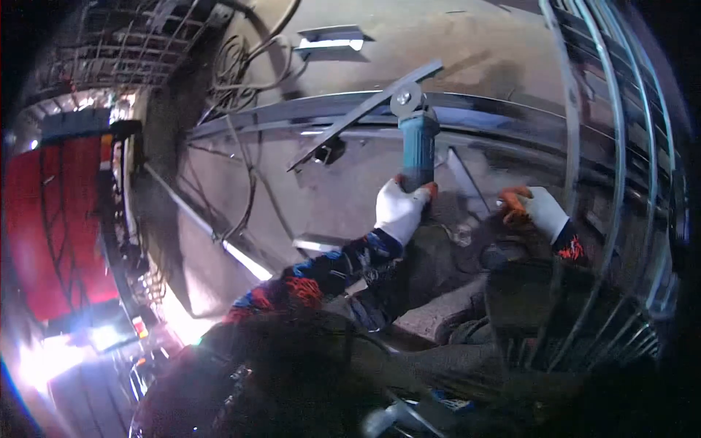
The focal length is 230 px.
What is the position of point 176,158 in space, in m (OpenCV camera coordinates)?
(-1.279, -0.475, 1.300)

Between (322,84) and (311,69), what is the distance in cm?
8.7

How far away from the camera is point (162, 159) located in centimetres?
149.5

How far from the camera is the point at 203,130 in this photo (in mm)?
1038

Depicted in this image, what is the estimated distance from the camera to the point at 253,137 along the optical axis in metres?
0.836

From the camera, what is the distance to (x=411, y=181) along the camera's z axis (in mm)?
383

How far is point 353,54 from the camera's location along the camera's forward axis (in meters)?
0.573

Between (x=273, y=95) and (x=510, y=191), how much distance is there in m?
0.846

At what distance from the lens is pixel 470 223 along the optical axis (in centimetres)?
49.4

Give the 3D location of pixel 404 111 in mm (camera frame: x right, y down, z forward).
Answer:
(114, -212, 386)

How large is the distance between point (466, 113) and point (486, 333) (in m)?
0.536

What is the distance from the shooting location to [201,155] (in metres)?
1.086

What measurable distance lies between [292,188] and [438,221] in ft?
1.626

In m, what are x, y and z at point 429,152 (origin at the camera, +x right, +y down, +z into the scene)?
(0.161, -0.130, 0.392)

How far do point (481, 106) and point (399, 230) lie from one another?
37.7 centimetres

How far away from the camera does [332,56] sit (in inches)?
23.84

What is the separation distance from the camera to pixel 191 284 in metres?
1.586
